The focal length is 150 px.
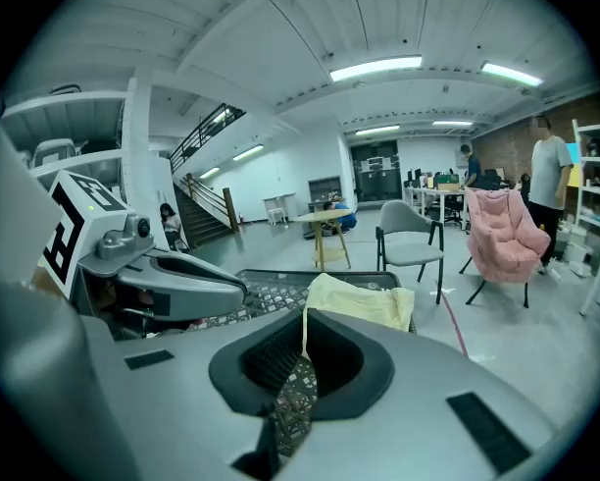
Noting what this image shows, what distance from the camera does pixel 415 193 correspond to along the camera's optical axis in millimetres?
3921

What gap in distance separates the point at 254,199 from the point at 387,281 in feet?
16.028

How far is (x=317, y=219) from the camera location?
1316 mm

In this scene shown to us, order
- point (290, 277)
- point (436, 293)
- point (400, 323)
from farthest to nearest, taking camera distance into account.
point (436, 293), point (290, 277), point (400, 323)

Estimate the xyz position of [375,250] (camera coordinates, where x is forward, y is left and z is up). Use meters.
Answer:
(2.057, -1.110, -0.156)

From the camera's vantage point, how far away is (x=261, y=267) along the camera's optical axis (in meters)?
2.215

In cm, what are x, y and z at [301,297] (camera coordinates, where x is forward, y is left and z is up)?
(43.0, -0.4, -17.2)

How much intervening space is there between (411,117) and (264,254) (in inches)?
202.53

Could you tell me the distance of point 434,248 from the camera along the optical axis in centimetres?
88.8

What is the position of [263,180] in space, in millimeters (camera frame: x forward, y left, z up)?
(4419, 1163, 1891)

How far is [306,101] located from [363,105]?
5.171 feet

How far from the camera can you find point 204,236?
11.162 ft

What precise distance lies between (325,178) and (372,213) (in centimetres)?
206.1

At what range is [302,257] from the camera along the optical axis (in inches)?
92.86

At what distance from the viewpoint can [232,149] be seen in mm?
4094

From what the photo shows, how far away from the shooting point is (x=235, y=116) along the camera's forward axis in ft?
10.269

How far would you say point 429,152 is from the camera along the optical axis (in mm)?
3780

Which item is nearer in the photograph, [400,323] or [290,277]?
[400,323]

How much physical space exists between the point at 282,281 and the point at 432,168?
6466 millimetres

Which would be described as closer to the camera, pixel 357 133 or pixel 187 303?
pixel 187 303

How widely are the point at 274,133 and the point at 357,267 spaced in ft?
13.912

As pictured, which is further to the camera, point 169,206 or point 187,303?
point 169,206

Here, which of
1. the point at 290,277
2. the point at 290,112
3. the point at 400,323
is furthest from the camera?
the point at 290,112
